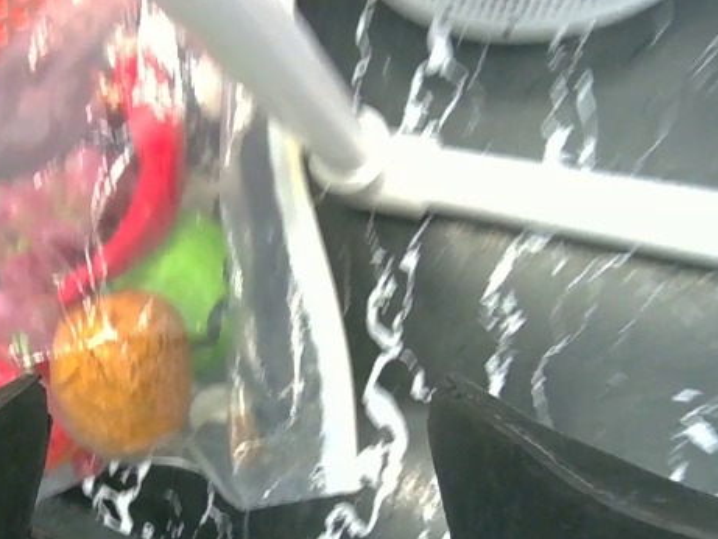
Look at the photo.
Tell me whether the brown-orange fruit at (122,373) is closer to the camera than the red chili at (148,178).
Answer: Yes
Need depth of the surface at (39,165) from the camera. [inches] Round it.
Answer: 11
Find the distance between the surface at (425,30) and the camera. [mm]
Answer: 335
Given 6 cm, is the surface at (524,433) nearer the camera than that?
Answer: No
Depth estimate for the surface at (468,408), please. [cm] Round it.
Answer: 13
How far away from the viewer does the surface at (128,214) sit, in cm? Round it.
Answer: 26
